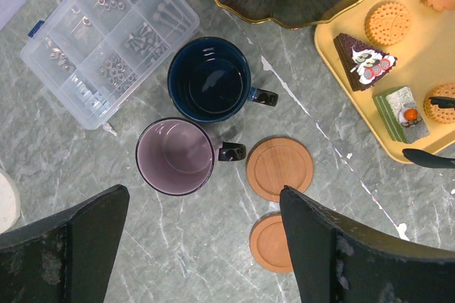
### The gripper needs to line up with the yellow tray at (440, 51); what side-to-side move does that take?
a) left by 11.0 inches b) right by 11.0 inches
b

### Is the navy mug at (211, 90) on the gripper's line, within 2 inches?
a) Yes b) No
b

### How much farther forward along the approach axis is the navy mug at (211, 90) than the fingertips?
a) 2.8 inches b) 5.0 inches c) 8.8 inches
c

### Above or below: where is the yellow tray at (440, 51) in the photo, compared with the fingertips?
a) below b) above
b

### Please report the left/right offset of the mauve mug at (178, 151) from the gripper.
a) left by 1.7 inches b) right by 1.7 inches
a

